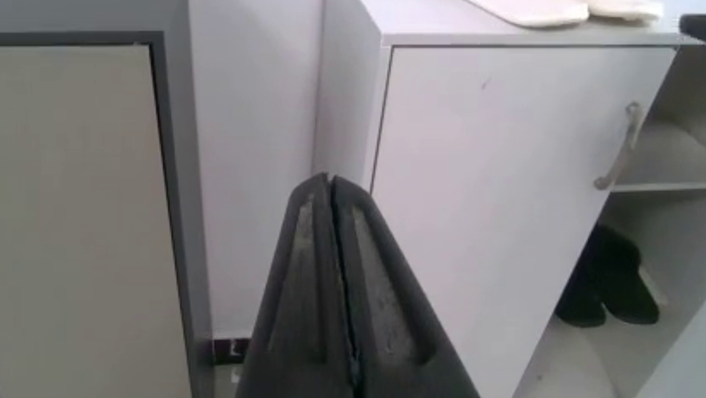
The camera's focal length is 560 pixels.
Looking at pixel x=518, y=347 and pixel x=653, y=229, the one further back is pixel x=653, y=229.
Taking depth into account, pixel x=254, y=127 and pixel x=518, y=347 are 437 mm apart.
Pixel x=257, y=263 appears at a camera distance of 892 mm.
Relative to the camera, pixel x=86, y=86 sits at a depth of 422 mm.
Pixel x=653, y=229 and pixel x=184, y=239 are 670 mm apart.
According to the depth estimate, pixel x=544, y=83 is 494 mm from the camera.
